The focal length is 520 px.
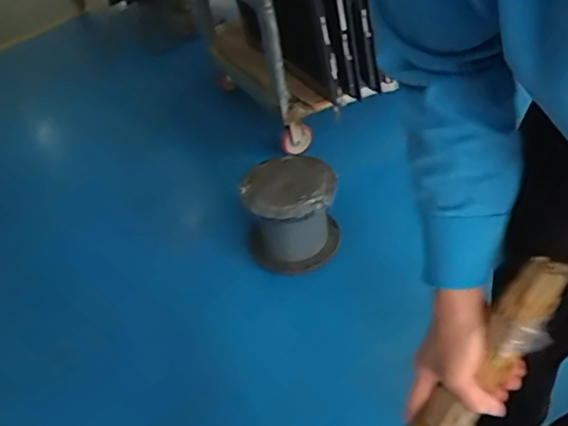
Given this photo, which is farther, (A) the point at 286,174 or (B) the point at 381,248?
(B) the point at 381,248

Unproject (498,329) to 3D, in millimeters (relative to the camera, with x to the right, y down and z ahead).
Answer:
(178, 97, 430)

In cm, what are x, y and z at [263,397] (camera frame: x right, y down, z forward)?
(-7.5, 67.2, 189.6)

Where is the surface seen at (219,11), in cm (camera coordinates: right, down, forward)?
(-32.1, -100.3, 260.0)

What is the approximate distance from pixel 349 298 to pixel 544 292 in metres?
1.629

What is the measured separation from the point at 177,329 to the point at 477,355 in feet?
5.053

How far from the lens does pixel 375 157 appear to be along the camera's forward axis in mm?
1960

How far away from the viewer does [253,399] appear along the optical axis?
74.42 inches

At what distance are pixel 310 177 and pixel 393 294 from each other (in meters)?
0.817

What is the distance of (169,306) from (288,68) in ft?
3.001

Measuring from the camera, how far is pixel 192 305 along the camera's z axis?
1.886m

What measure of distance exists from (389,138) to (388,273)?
51.9cm

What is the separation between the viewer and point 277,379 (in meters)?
1.909

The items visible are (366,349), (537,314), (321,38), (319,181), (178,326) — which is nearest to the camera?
(537,314)

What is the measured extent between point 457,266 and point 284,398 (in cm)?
159.4

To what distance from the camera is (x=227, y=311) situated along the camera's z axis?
1.909m

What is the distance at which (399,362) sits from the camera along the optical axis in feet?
6.720

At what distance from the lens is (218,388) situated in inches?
73.48

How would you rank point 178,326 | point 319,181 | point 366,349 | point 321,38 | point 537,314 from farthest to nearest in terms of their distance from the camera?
point 366,349 → point 178,326 → point 321,38 → point 319,181 → point 537,314

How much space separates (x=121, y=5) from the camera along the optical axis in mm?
2636

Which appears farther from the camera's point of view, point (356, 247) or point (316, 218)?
point (356, 247)

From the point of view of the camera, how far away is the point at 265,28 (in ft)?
5.048

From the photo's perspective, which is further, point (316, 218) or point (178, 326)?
point (178, 326)
